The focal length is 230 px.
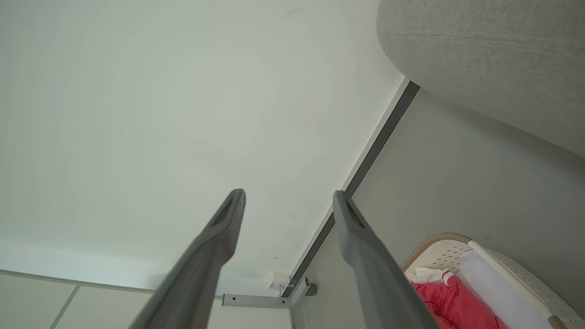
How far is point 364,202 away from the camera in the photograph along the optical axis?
817 mm

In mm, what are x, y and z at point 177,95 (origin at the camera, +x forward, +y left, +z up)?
(609, 313, 237)

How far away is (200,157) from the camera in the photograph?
0.72 m

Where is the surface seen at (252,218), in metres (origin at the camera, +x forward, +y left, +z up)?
(0.900, 0.157, -0.148)

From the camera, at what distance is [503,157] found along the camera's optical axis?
431 mm

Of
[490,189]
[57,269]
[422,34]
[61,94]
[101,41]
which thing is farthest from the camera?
[57,269]

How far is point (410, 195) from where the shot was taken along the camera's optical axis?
0.63 meters

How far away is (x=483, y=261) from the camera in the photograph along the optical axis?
367 mm

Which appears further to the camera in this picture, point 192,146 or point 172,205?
point 172,205

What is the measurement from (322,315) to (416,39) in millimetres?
963

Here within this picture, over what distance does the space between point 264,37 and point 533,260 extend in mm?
716

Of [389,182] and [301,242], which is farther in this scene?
[301,242]

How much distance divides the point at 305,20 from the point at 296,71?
12.1 cm

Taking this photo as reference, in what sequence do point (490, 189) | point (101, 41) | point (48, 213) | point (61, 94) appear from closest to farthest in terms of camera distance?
point (490, 189)
point (101, 41)
point (61, 94)
point (48, 213)

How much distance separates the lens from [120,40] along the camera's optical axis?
519 millimetres

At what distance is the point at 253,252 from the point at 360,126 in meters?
0.70

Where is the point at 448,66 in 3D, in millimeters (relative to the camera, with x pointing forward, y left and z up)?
(246, -177, 131)

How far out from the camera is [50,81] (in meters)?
0.54

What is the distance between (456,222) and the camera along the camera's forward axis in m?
0.49

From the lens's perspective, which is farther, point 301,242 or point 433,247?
point 301,242

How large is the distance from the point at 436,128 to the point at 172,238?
1.00 metres

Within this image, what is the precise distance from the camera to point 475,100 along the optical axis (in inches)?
10.38

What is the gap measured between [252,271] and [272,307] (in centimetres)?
19.2
